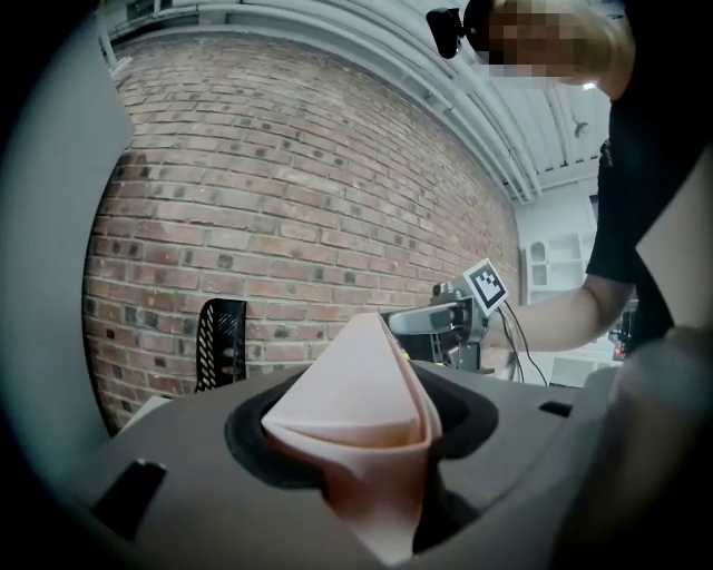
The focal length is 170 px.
How far away from the viewer does the spot at (259, 231) sit in metres? Answer: Roughly 0.408 metres.
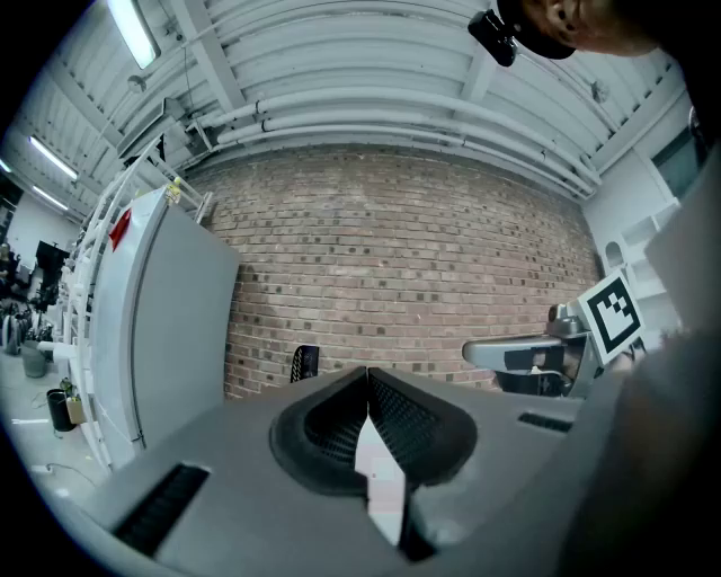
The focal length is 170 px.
How far away from the viewer does the spot at (393, 136) sit in metres? Answer: Roughly 1.118 metres.
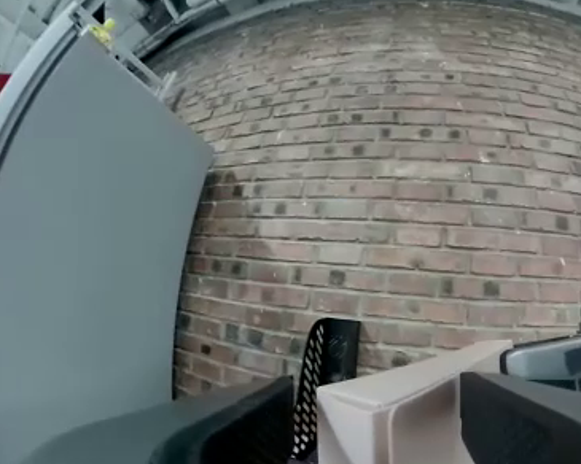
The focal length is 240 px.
How far away from the viewer does the spot at (395, 202) sit in metres? Answer: Roughly 0.540 metres.
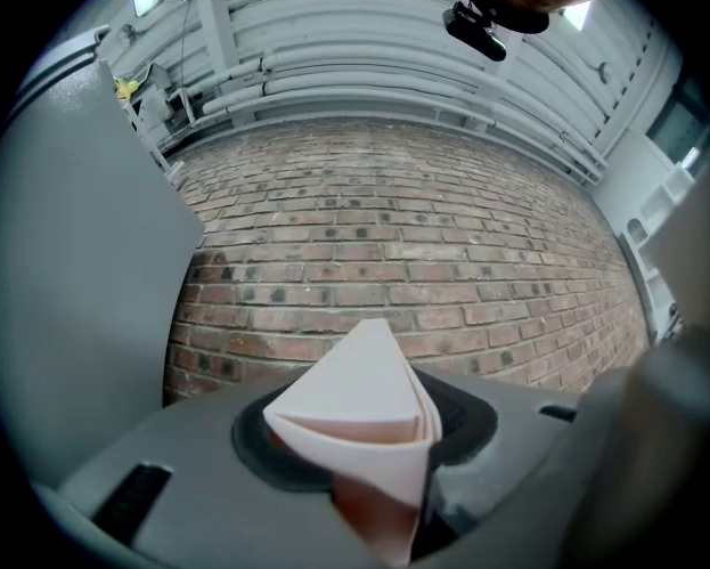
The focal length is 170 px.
How far away from the viewer does the spot at (259, 143) sit in metres? Answer: Roughly 0.696 metres.
